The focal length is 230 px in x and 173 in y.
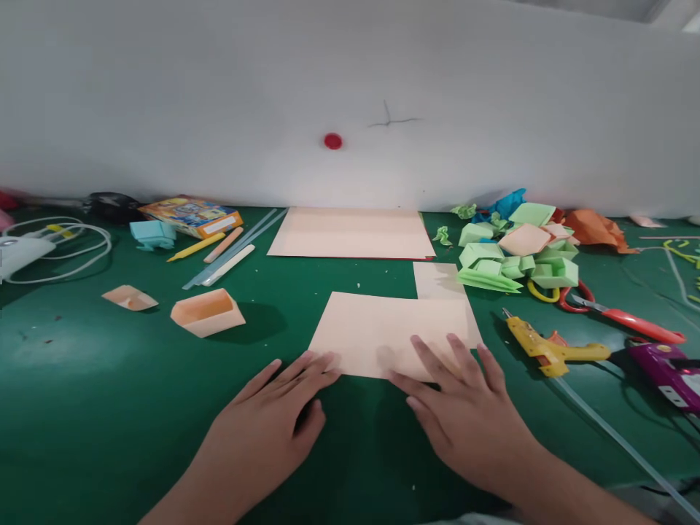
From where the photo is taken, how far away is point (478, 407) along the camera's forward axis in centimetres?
20.6

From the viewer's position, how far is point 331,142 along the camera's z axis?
1.335ft

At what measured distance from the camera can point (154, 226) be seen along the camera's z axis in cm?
45.8

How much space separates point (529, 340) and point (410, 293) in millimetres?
190

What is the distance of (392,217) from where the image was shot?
0.551m

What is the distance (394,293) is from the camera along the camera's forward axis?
0.383 m

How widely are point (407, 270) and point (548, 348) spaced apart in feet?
0.843

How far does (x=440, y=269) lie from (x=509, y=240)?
142mm

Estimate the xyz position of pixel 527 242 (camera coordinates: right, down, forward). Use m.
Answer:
(0.314, -0.048, 0.367)

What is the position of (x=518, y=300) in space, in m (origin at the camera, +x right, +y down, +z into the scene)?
(0.293, 0.088, 0.363)

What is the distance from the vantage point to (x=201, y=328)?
0.318 m

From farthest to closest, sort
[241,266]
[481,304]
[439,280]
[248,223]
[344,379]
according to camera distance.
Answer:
[248,223] > [241,266] > [439,280] > [481,304] > [344,379]

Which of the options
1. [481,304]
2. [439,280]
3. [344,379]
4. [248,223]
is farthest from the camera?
[248,223]

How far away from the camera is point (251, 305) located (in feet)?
1.236

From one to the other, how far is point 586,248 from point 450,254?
1.175 ft

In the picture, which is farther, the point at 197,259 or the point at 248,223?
the point at 248,223

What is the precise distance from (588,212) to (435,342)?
23.99 inches

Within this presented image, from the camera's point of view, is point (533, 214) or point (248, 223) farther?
point (248, 223)

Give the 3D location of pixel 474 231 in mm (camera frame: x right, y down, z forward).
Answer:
(255, -85, 443)

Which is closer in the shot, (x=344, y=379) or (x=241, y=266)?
(x=344, y=379)

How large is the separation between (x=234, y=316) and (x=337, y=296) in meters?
0.141

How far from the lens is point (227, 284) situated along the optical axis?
412mm

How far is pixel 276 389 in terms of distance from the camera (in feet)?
0.829
